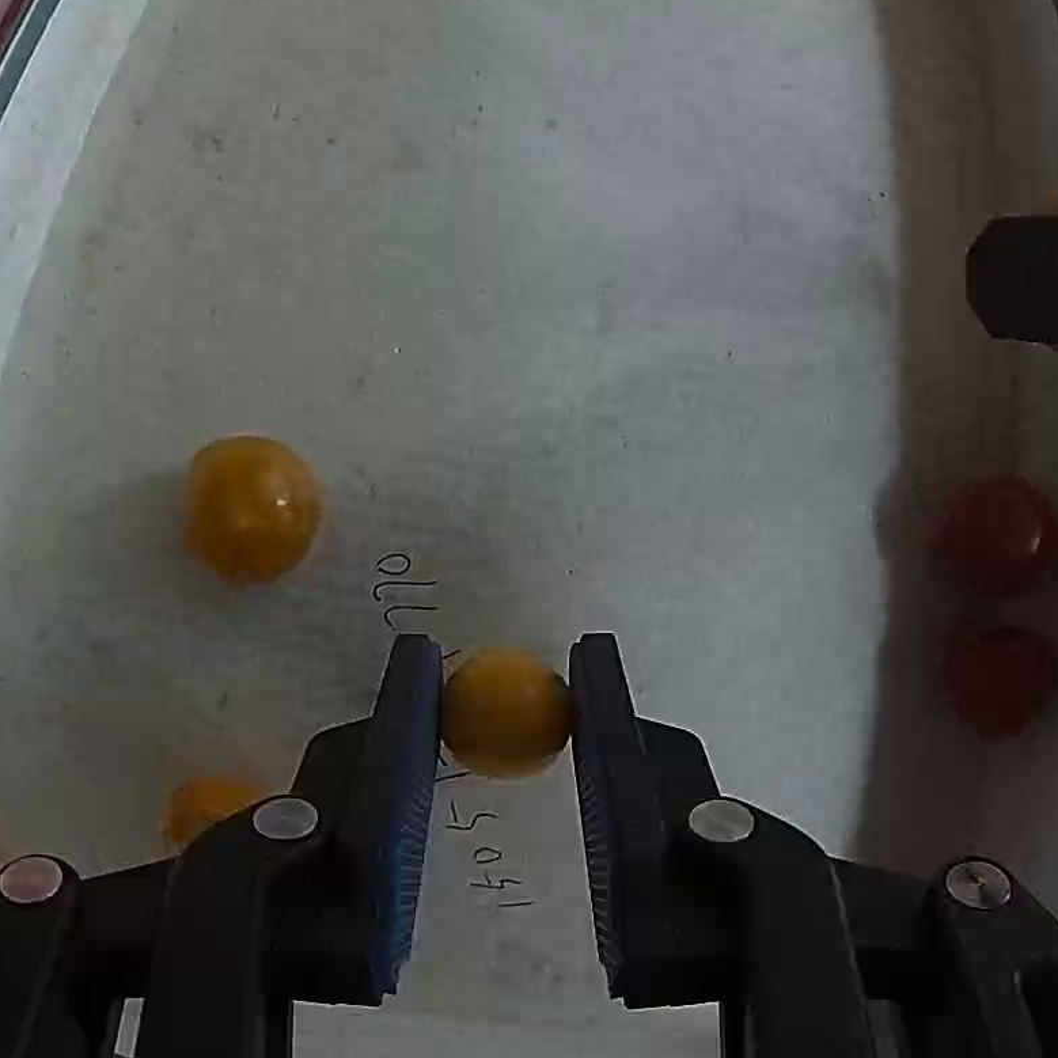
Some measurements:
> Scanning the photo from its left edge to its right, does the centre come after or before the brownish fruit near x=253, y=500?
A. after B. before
A
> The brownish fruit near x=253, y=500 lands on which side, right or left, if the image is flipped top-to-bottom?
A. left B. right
A
